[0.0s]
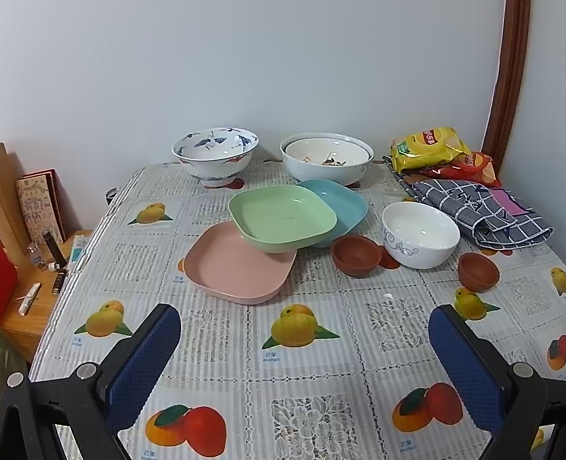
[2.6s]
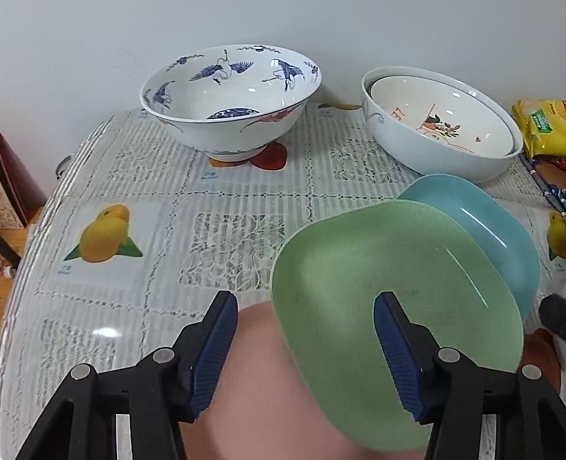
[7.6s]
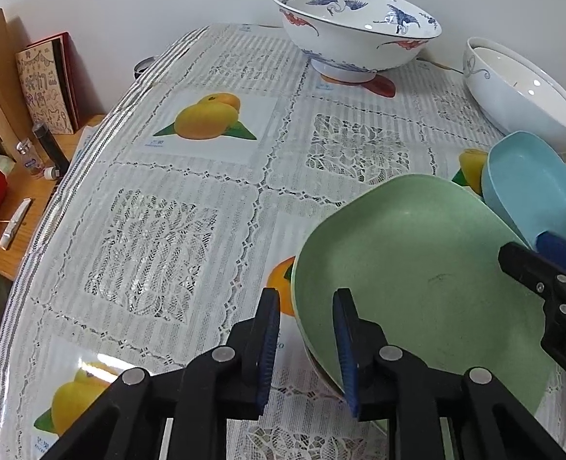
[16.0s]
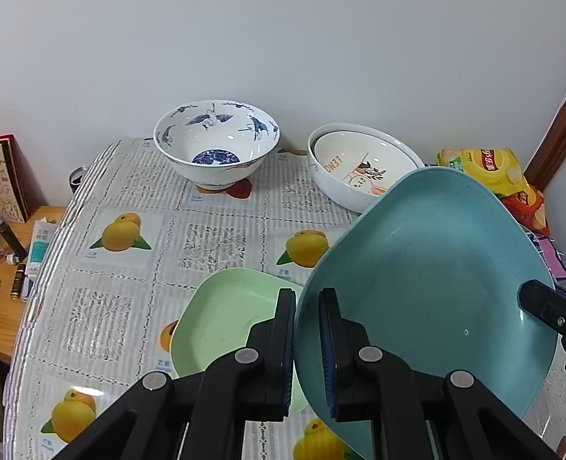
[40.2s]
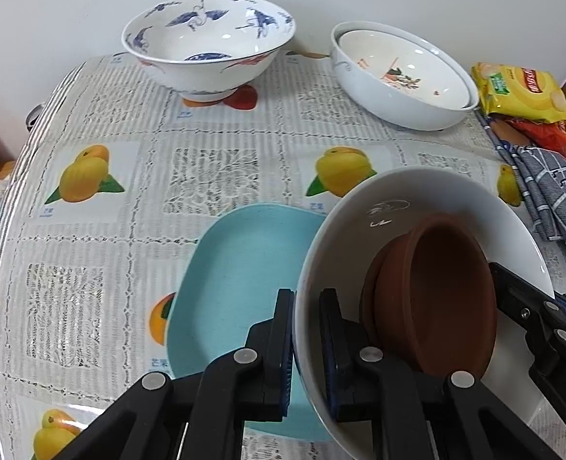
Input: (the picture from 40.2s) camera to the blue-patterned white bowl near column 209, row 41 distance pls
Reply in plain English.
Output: Around 310 mm.
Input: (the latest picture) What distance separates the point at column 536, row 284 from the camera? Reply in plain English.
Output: I'd estimate 103 mm.
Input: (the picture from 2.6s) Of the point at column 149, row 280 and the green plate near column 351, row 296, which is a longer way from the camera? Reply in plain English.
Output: The point at column 149, row 280 sits farther back.
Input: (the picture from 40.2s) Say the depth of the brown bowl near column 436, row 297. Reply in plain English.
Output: Around 120 mm.
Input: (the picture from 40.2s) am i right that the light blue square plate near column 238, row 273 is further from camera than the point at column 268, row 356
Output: yep
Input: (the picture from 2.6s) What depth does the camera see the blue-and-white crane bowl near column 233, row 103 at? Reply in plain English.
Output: About 334 mm.
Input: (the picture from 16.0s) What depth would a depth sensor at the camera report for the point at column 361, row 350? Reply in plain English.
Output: Roughly 79 mm.
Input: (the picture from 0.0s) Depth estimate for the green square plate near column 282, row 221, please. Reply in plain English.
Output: Close to 452 mm.
